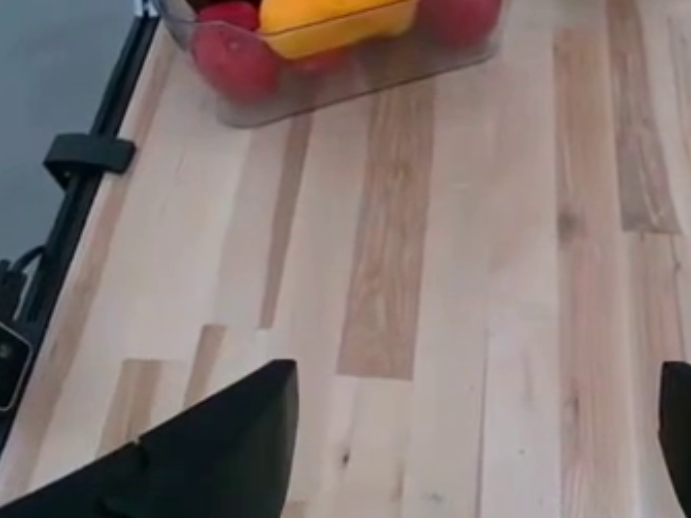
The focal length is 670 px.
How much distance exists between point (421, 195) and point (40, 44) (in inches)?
65.27

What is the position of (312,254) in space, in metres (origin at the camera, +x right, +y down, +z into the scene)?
(-0.020, -0.002, 0.449)

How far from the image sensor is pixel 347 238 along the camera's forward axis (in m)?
0.45

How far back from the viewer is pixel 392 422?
388 millimetres

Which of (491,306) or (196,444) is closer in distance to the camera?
(196,444)

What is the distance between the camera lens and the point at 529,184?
45.9cm

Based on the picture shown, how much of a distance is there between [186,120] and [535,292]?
285 millimetres

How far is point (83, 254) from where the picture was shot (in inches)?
18.30

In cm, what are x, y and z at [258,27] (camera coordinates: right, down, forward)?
(-5.8, -15.8, 47.0)

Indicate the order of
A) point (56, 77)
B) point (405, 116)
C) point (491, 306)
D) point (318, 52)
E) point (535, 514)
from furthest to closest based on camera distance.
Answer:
point (56, 77) → point (405, 116) → point (318, 52) → point (491, 306) → point (535, 514)

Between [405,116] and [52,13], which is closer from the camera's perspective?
[405,116]

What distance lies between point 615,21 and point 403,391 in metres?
0.36

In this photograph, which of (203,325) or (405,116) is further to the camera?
(405,116)

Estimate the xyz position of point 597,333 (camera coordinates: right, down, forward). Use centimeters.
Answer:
(15.6, 4.6, 40.1)

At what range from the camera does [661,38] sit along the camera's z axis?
51.6cm

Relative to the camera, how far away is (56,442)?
40.3 centimetres

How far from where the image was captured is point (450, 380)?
1.300 ft

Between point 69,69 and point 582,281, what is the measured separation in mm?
1648

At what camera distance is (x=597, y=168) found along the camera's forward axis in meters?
0.46

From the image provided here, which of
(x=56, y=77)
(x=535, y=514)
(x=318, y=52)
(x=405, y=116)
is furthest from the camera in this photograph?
(x=56, y=77)

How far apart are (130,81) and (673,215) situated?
1.363 ft

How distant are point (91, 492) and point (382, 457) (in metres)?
0.33

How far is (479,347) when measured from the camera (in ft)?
1.33
